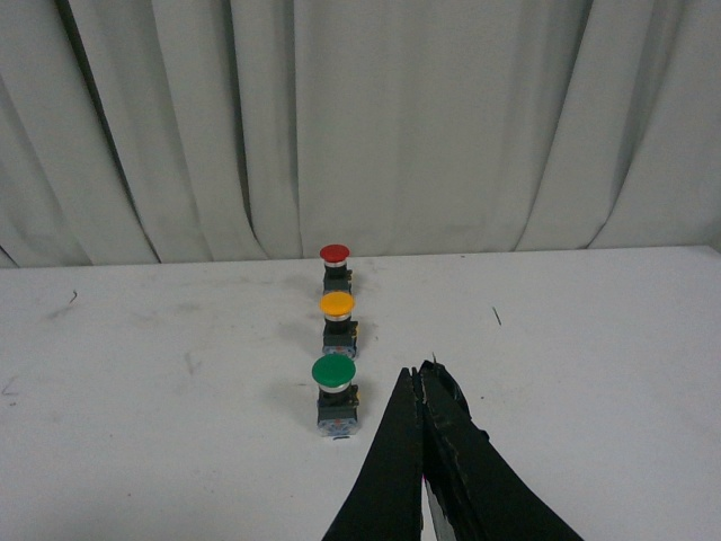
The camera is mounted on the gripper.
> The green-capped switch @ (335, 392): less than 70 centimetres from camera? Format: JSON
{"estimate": true}
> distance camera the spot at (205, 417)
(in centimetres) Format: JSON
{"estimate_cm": 44.6}
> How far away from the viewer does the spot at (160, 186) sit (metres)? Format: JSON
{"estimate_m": 0.616}
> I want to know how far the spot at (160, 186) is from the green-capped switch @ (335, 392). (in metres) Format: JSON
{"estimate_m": 0.409}
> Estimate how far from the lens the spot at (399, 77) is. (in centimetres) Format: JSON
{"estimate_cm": 53.7}
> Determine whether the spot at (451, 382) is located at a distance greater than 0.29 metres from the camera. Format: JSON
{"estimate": false}
